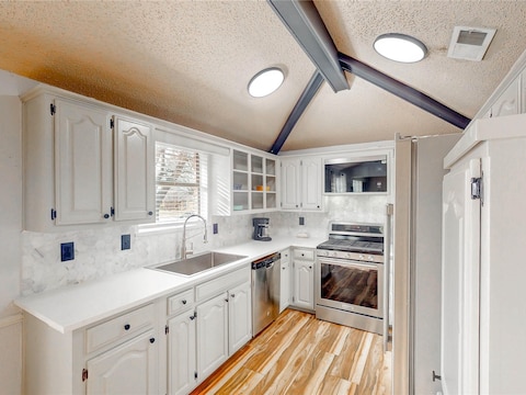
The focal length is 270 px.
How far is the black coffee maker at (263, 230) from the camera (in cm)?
363.7
